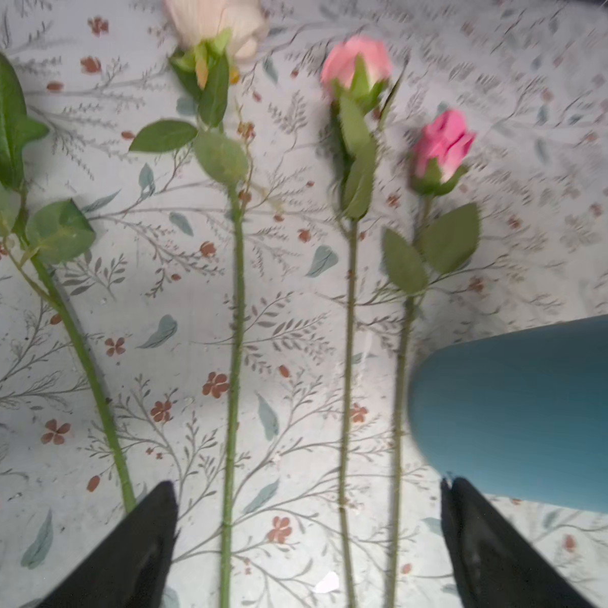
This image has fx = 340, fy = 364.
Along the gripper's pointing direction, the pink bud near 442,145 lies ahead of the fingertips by 25.5 cm.
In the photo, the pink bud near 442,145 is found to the right of the gripper.
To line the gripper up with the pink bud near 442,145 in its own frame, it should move 11.7 cm to the right and 7.1 cm up.
